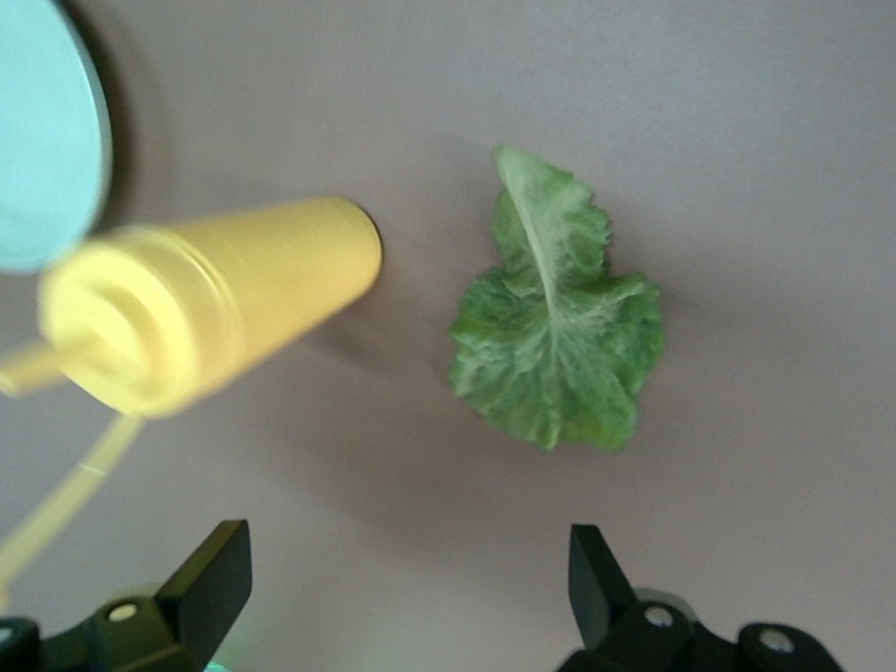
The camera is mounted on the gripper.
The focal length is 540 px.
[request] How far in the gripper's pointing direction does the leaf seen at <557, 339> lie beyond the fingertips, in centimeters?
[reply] 14.0 cm
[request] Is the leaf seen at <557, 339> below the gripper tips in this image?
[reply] no
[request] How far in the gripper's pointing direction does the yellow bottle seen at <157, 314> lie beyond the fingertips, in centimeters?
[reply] 1.8 cm
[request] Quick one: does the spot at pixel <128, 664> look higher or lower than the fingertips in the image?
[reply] lower
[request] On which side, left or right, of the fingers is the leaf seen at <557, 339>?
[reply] right
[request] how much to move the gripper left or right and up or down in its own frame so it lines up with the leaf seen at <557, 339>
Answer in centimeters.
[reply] 7.1 cm to the right, then 4.3 cm up
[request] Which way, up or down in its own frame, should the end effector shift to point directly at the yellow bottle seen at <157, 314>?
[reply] up
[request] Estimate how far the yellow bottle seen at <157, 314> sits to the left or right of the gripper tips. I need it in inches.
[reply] 3.3 in to the left
